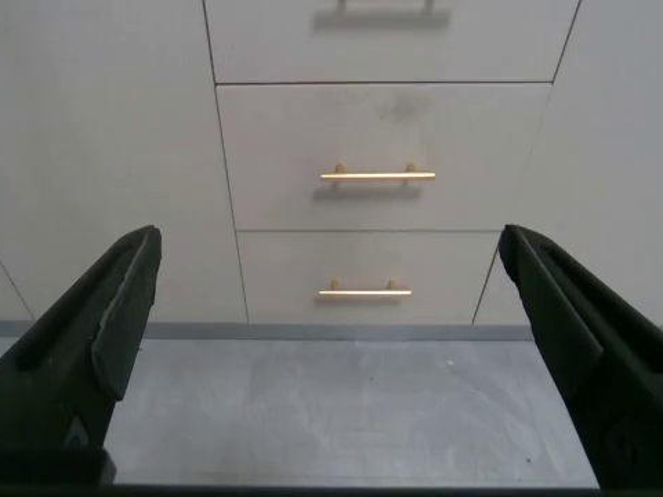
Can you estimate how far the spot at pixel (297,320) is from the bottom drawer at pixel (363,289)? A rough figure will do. 6 inches
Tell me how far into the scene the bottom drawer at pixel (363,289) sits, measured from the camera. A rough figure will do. 31 inches
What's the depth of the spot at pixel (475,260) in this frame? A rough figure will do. 30 inches
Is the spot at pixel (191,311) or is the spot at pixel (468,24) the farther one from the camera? the spot at pixel (191,311)
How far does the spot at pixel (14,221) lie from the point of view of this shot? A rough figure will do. 26 inches
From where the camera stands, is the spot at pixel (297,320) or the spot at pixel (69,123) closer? the spot at pixel (69,123)
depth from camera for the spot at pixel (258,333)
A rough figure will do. 33 inches
